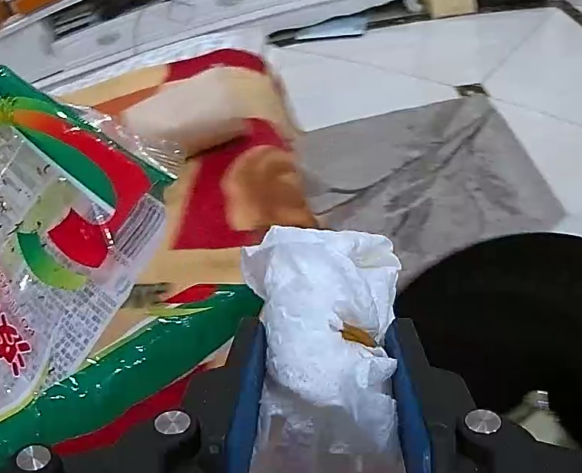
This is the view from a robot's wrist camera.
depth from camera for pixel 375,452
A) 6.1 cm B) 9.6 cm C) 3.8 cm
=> B)
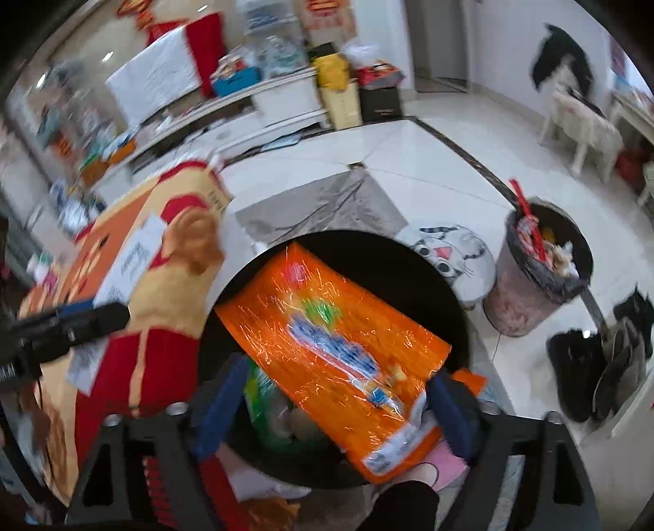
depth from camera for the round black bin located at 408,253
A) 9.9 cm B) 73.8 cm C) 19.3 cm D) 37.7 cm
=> C)
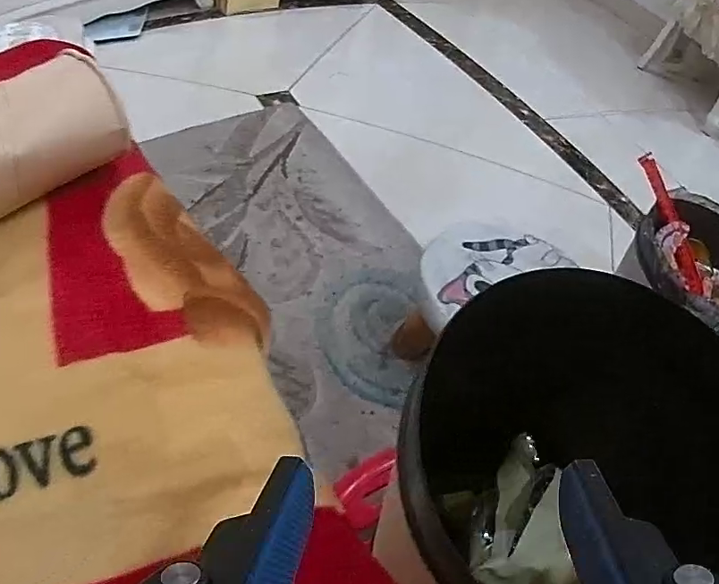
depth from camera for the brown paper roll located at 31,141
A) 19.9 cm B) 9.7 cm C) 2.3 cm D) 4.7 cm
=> A)
